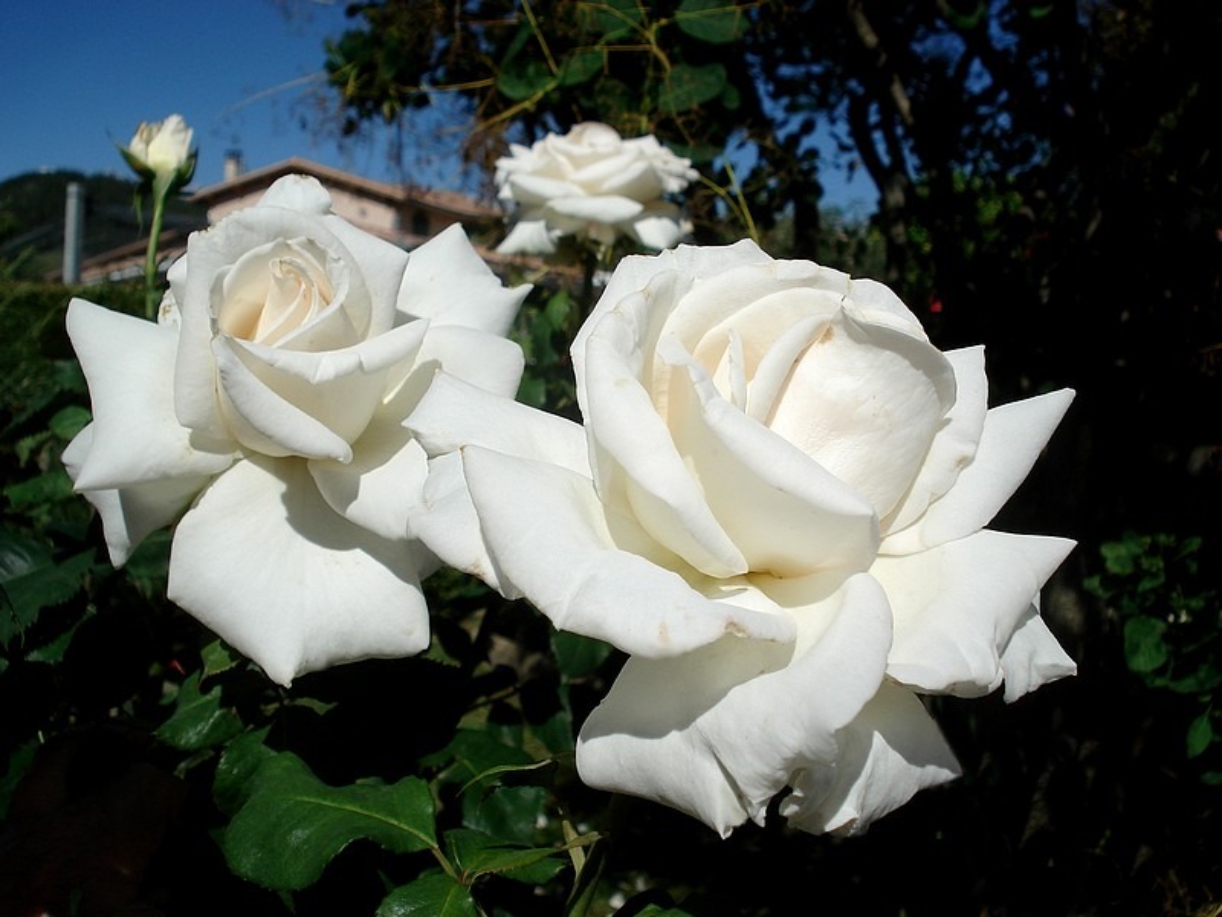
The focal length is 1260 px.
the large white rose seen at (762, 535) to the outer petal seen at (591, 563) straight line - 0.031 m
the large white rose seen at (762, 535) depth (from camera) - 0.219 m
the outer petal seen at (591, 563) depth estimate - 0.212 m
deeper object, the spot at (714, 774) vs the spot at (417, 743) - The spot at (417, 743)
